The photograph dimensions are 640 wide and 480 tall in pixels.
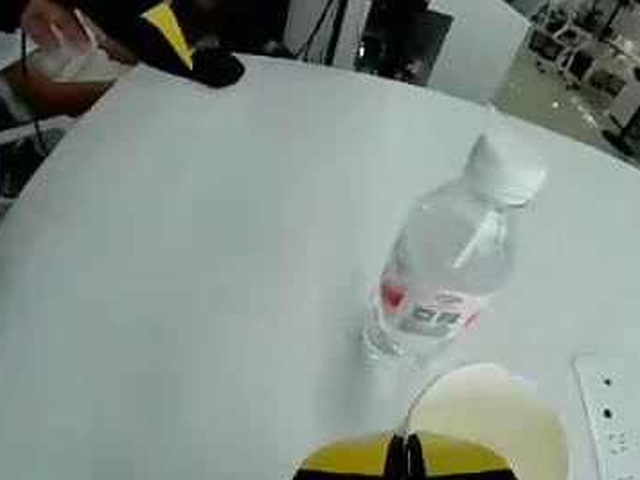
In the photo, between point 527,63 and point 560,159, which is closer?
point 560,159

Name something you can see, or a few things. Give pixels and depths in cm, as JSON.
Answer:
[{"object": "white socket strip", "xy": [603, 446], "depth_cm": 21.8}, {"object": "cup", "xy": [495, 428], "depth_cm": 11.0}, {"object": "bottle", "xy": [446, 263], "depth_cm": 16.7}]

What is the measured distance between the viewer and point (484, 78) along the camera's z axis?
6.276 feet

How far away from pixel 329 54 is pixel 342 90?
1519 millimetres

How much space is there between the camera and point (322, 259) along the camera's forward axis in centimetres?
31.5

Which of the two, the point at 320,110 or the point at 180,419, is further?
the point at 320,110

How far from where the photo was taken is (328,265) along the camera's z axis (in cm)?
31.3

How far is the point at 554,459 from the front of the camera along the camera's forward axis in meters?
0.103

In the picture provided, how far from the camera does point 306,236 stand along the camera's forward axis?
0.330m

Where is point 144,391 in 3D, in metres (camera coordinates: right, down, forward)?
(-0.123, 0.097, 0.224)

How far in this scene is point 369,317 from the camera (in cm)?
25.7

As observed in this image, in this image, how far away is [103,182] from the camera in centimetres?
34.0

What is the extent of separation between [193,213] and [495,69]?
2096 millimetres

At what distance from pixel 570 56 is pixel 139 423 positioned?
4846mm

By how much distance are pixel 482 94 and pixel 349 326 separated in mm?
2158

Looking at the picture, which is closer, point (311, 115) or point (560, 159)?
point (311, 115)

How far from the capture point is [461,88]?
1.980m

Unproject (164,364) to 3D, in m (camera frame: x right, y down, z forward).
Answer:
(-0.111, 0.082, 0.239)
